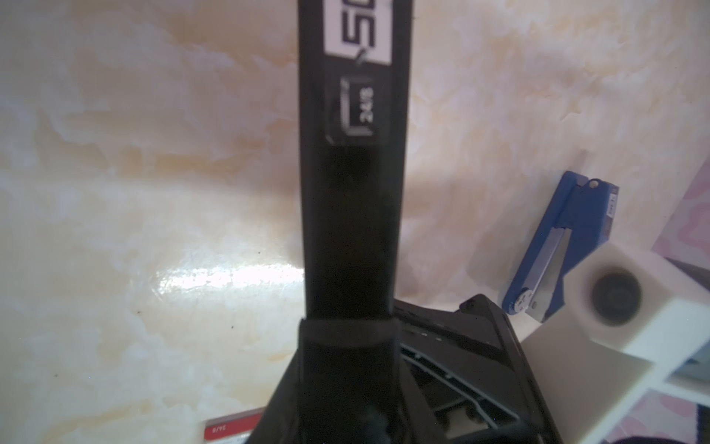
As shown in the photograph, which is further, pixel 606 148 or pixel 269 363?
pixel 606 148

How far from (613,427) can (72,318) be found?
24.2 cm

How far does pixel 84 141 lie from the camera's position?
0.100 meters

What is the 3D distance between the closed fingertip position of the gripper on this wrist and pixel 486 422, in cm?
7.5

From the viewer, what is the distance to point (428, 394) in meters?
0.133

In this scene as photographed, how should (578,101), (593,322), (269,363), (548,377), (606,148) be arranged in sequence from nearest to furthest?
(593,322) < (548,377) < (269,363) < (578,101) < (606,148)

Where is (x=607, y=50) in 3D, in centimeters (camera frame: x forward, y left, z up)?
(20.3, -21.3, 13.0)

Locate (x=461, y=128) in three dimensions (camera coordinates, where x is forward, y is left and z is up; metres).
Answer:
(0.172, -0.080, 0.060)

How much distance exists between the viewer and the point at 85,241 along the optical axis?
11.2 centimetres

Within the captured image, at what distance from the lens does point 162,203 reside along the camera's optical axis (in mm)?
118

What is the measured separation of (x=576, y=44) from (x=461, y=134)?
11.6 centimetres

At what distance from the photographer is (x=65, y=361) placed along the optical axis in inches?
4.96

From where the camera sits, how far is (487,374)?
0.115 metres

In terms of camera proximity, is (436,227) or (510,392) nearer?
(510,392)

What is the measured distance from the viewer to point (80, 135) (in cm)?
9.9

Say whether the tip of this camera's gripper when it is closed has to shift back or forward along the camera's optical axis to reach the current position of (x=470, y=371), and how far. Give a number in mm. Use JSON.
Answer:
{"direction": "forward", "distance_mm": 19}

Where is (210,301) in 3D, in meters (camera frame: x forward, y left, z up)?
(0.145, 0.079, -0.043)

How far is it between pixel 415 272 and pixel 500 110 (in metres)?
0.130

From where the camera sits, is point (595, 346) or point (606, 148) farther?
point (606, 148)

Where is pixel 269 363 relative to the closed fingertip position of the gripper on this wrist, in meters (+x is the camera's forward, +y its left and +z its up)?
(0.084, 0.055, -0.044)

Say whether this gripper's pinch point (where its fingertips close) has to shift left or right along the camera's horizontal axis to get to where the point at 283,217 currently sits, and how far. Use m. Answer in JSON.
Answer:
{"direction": "left", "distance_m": 0.036}

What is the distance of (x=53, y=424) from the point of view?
0.134m

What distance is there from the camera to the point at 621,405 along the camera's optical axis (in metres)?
0.093

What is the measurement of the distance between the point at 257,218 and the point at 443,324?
0.113 metres

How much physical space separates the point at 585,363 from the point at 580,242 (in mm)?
169

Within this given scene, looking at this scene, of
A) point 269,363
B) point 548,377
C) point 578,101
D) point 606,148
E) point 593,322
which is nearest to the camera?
point 593,322

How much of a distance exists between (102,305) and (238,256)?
0.066 meters
